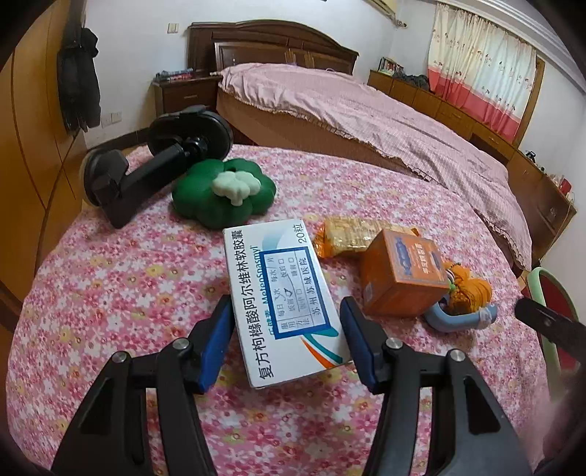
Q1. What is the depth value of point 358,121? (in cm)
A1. 79.6

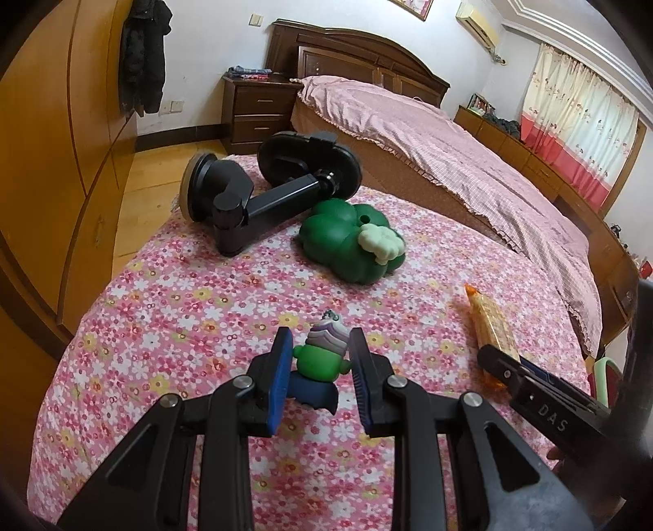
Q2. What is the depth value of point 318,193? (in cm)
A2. 21.2

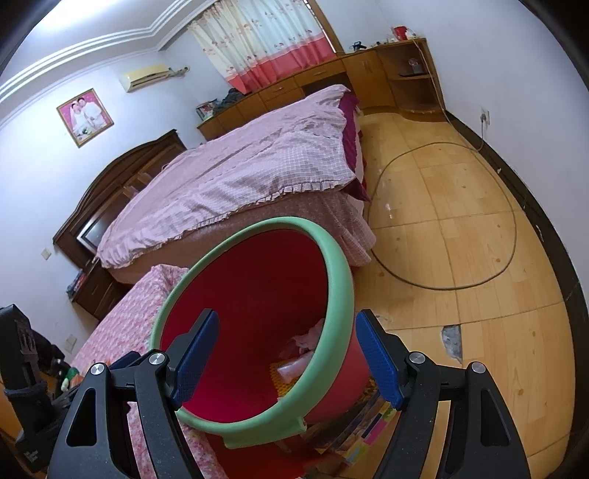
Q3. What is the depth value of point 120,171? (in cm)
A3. 183.4

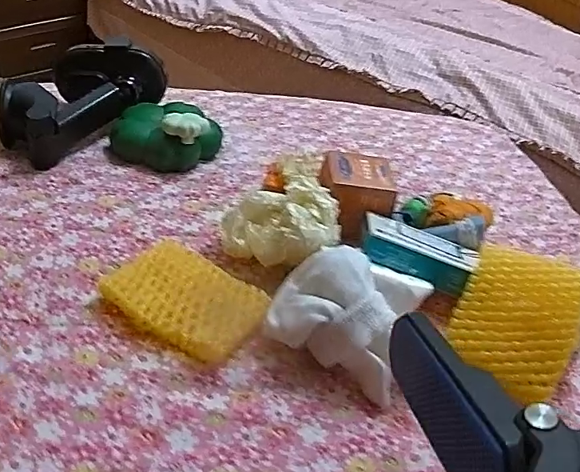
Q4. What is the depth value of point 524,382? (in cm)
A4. 24.3

